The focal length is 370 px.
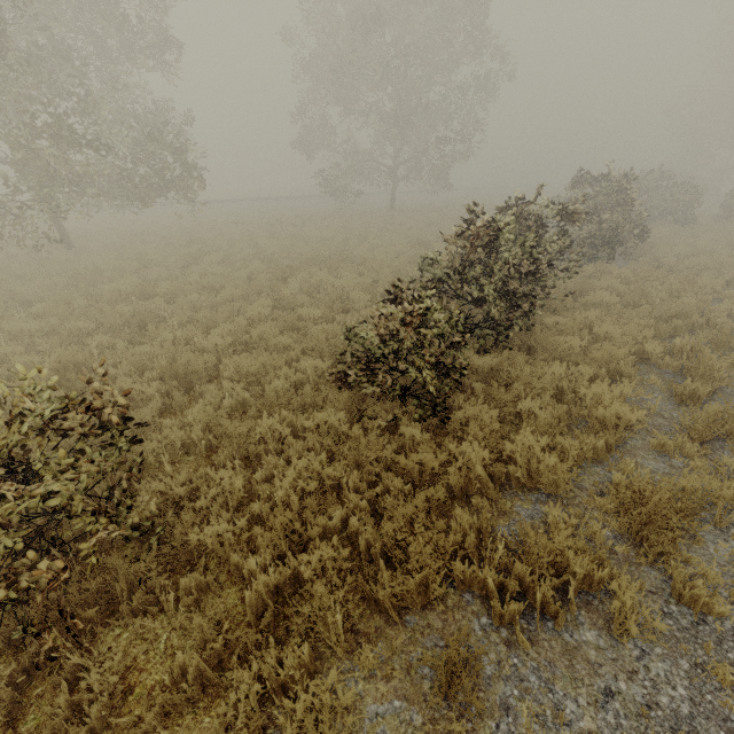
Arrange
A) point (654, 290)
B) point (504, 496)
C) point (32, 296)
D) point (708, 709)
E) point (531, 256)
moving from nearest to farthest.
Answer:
point (708, 709) → point (504, 496) → point (531, 256) → point (32, 296) → point (654, 290)

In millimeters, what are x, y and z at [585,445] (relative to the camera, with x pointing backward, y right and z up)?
(-5133, 3056, -1099)

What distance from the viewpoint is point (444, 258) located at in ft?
25.3

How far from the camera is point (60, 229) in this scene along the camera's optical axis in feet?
56.2

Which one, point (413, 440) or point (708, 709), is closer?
point (708, 709)

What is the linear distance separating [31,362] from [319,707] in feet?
27.7

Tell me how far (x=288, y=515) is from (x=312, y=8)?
2932 cm

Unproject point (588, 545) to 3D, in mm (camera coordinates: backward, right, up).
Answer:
(-3941, 2383, -1915)

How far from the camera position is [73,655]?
3230mm

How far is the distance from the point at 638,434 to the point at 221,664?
609cm

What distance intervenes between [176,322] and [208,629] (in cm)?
765

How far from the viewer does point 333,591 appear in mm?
3535

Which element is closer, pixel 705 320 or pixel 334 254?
pixel 705 320

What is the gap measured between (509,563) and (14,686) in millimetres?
4426

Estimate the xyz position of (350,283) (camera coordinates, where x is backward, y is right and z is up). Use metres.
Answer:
(-11.56, -0.52, 2.62)

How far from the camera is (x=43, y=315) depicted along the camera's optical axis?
10102mm

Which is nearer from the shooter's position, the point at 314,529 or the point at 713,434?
the point at 314,529

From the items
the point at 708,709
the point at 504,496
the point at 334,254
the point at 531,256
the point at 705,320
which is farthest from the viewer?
the point at 334,254

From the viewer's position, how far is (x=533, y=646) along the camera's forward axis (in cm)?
311

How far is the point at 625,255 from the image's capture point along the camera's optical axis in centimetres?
1770

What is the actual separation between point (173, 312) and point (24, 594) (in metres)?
7.51

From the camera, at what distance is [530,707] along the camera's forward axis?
2.52 m

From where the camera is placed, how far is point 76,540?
4.05m
